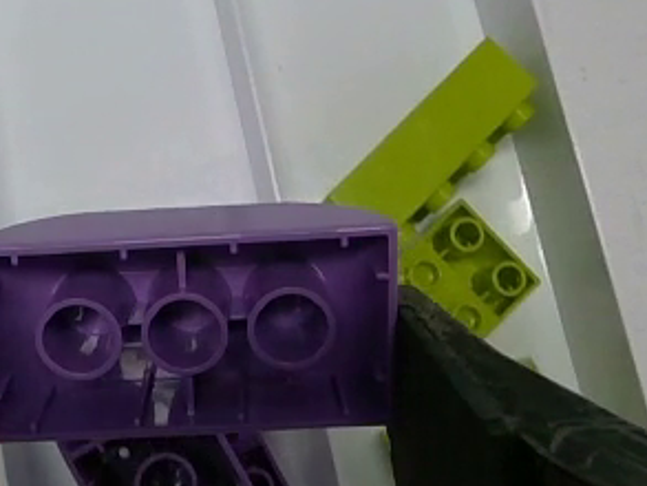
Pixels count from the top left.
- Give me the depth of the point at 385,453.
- Close to 24.9 centimetres.
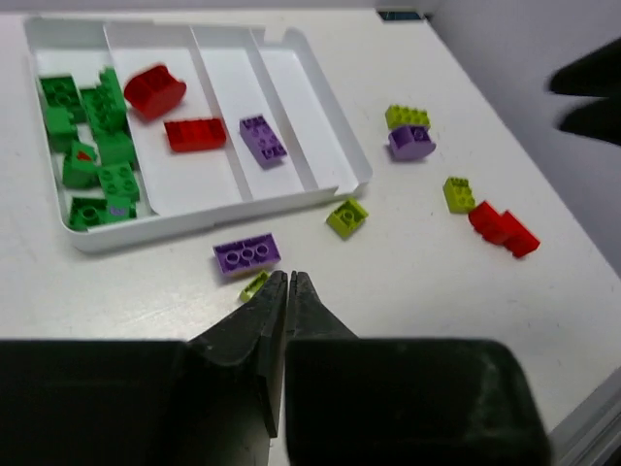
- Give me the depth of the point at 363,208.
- Close to 48.7 centimetres.
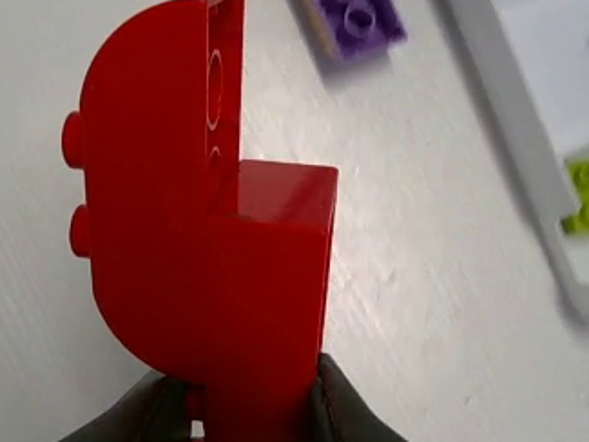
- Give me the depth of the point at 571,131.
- Close to 33.2 centimetres.
